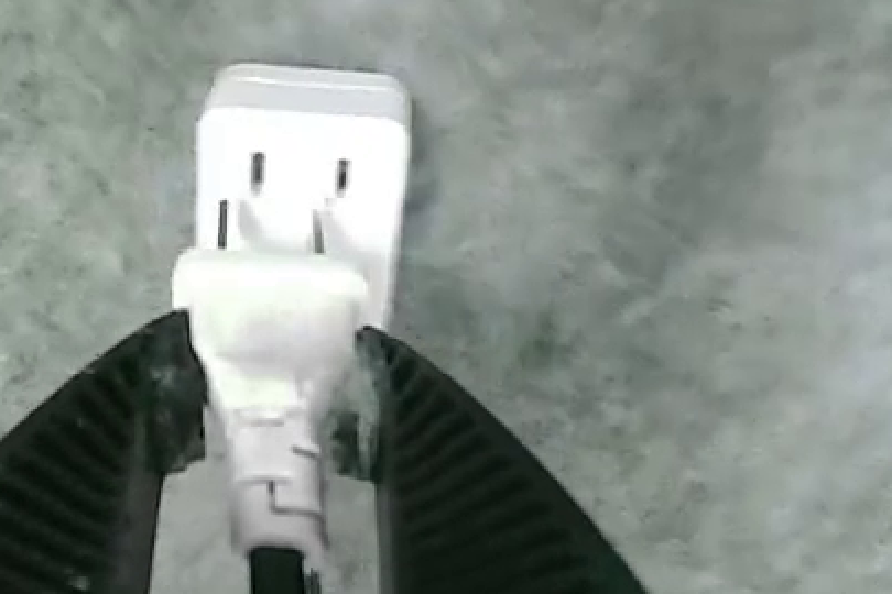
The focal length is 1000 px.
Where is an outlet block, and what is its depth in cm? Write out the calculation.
Position in the image: (305, 135)
Endpoints: (197, 180), (403, 202)
Size in pixels = sqrt((403 - 197)**2 + (202 - 180)**2) = 207 px
Actual size ~ 2.9 cm
Depth = focal length * actual size / size in pixels = 1000 * 2.9 / 207 = 14.0 cm
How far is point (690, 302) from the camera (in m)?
0.18
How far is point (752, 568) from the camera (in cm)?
21.2
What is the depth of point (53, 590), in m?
0.09
